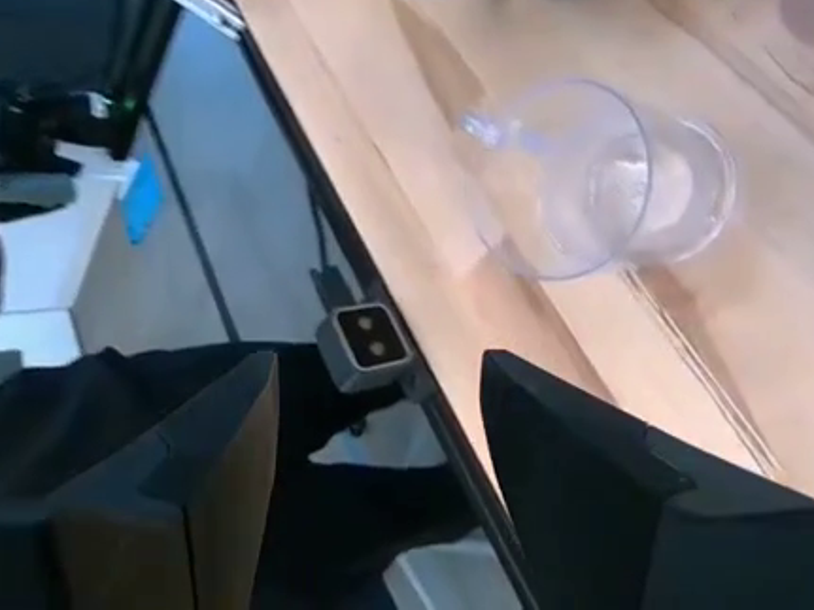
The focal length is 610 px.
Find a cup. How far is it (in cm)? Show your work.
Position in the image: (605, 176)
Edge pixels: (471, 194), (726, 152)
Apparent size = √((726 − 471)² + (194 − 152)²) = 258 px
Real size ≈ 12.7 cm
Depth = focal length × real size / apparent size = 610 × 12.7 / 258 = 30.0 cm
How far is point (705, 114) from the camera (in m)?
0.254
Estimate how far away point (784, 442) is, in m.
0.240
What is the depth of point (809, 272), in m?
0.231
